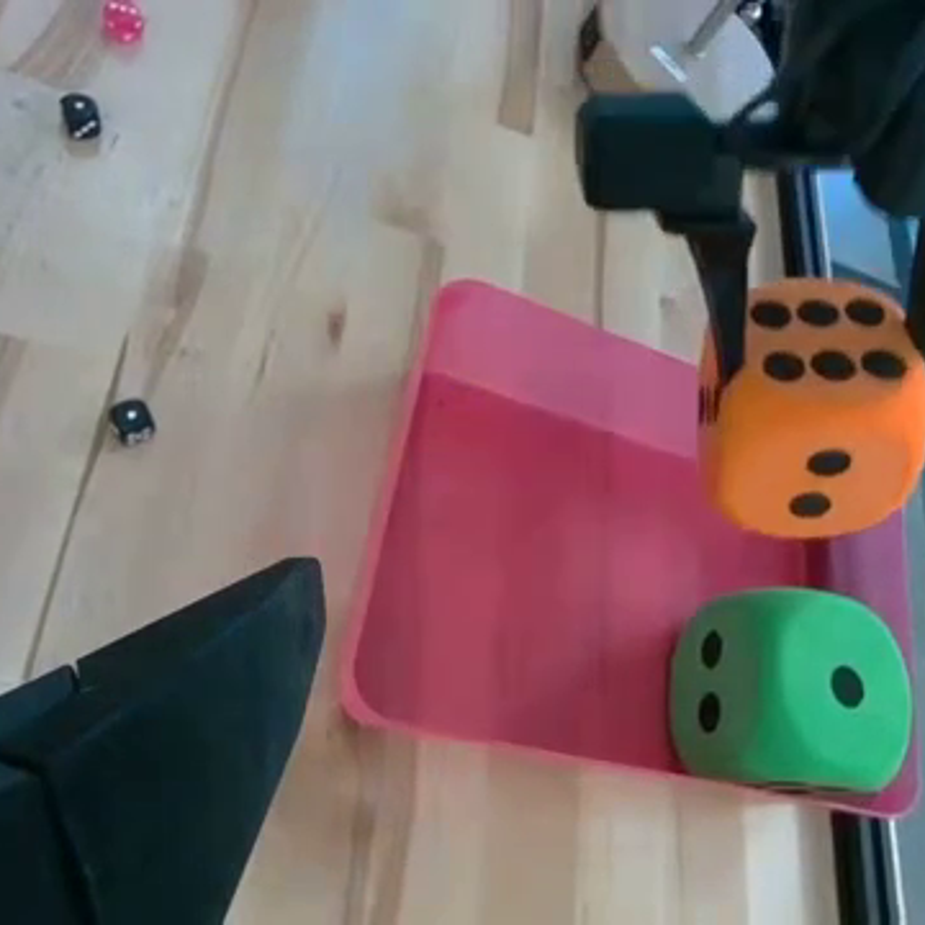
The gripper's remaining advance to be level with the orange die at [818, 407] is 19.7cm.
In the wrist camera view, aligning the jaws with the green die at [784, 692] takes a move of 7.5cm to the right and 15.0cm down.
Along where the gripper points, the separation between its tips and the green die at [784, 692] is 18.7cm.
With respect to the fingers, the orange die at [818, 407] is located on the right.
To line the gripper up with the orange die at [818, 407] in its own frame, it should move 7.9cm to the right and 3.4cm down.
